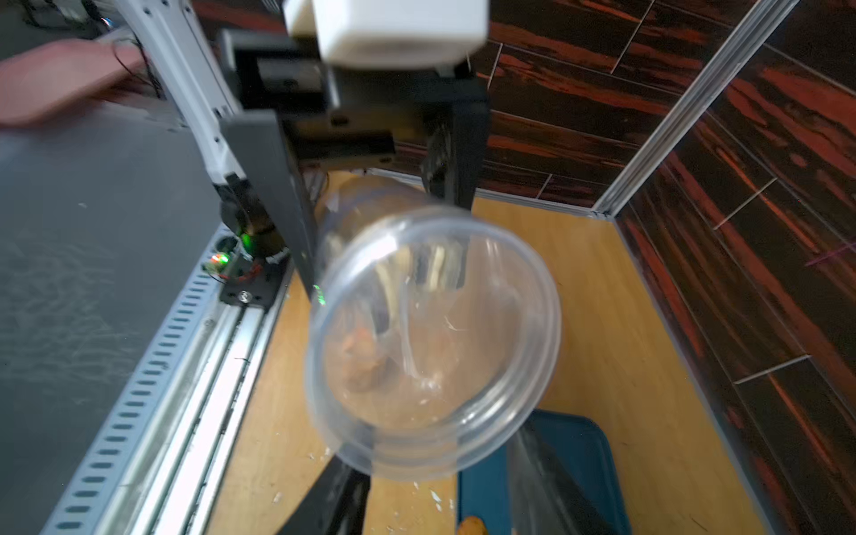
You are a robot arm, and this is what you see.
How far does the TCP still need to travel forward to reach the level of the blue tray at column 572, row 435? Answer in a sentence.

Projected onto the approach axis, the distance from the fingertips to the blue tray at column 572, row 435 comes to 21.9 cm.

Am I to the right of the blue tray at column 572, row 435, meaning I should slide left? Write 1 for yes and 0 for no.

0

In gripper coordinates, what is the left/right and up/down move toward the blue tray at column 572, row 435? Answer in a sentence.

To line the gripper up with the blue tray at column 572, row 435 in its own frame, it should move 19.4 cm right and 30.4 cm down.

